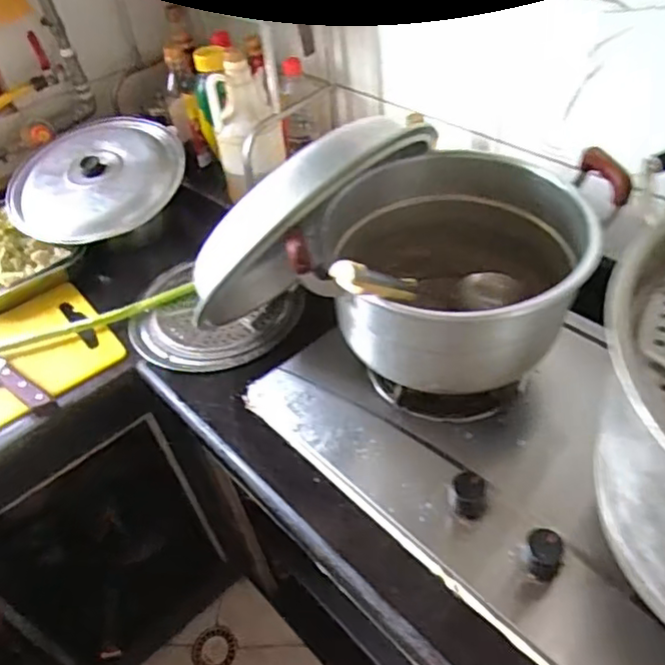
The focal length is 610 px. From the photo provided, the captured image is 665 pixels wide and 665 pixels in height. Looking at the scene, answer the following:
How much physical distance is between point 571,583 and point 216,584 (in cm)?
94.8

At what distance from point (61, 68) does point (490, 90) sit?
71.4 cm

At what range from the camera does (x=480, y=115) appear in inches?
33.97

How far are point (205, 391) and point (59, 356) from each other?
0.22 metres

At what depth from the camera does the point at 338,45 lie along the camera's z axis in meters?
0.97

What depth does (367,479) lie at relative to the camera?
2.287ft

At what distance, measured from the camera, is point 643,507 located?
43.3cm

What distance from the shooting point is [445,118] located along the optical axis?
0.90m

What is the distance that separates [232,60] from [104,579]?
3.618ft

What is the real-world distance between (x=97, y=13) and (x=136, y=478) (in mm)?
948

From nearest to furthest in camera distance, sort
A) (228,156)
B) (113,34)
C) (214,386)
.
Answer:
(214,386), (228,156), (113,34)

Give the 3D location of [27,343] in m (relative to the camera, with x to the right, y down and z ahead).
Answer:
(-0.453, 0.016, 0.908)

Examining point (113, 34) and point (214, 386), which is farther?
point (113, 34)

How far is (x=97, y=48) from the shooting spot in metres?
1.06

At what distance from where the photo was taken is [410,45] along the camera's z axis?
87.6 cm

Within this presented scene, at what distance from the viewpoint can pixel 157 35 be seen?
111.6 cm

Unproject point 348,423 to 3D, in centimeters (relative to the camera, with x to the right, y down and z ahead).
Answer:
(1.9, 11.2, 75.4)

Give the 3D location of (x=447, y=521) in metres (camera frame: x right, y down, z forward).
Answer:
(0.123, 0.203, 0.658)

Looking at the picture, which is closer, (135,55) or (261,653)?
(135,55)

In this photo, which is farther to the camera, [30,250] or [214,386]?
[30,250]

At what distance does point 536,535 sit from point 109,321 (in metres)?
0.66

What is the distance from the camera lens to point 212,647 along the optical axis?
134.5 centimetres

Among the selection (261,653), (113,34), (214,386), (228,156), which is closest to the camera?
(214,386)
